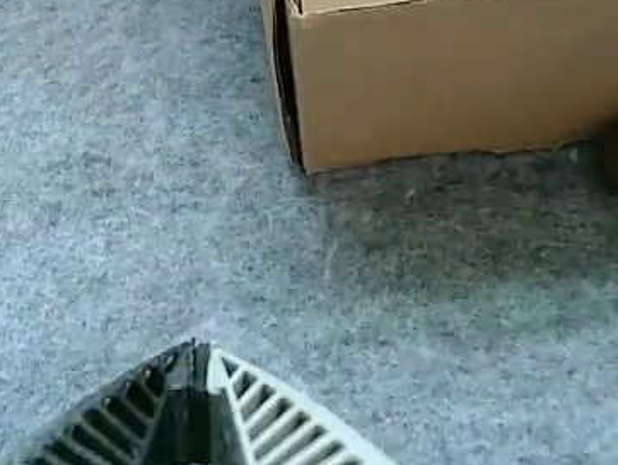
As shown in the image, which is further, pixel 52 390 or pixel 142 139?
pixel 142 139

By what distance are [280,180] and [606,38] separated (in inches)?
3.18

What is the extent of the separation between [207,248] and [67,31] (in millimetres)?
90

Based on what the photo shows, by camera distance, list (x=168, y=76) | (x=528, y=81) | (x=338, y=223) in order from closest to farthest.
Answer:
(x=528, y=81) < (x=338, y=223) < (x=168, y=76)

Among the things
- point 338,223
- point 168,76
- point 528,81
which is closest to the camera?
point 528,81

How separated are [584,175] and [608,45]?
4.0 centimetres

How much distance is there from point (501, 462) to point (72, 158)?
0.433 ft

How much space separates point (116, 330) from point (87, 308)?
0.033ft

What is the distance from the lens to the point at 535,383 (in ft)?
0.563

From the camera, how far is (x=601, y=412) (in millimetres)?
168

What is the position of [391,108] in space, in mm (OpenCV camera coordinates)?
(18, -28, 176)

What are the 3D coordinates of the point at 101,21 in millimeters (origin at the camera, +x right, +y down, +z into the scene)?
(-63, -64, 231)

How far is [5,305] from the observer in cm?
18.6

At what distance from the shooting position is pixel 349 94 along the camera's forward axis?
168mm

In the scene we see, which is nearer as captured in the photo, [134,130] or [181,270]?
[181,270]

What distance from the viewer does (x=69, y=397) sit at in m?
0.174

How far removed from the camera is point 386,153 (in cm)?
19.3

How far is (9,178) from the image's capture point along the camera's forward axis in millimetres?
205

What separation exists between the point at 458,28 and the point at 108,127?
0.103 m

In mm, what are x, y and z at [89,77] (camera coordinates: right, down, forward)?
(-64, -45, 220)

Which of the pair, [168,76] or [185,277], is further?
[168,76]

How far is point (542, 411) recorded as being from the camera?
0.169 meters

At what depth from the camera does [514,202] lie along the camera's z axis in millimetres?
193
